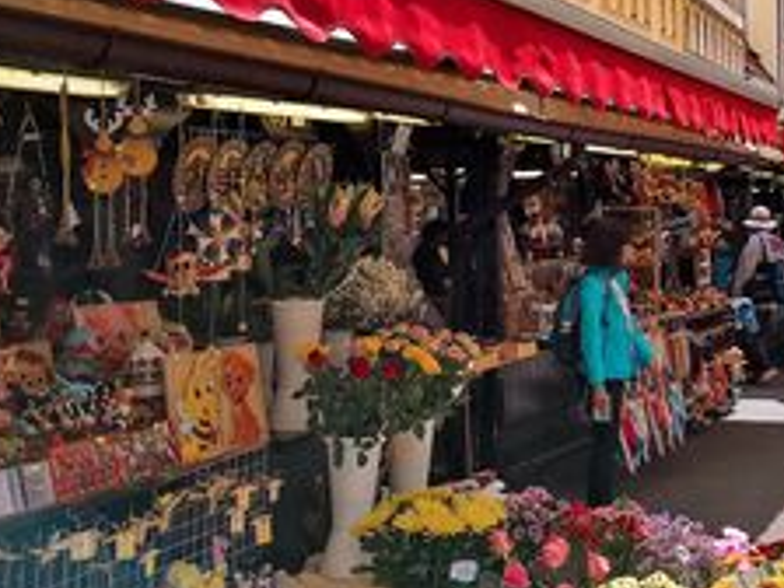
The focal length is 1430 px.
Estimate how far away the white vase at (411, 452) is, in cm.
531.6
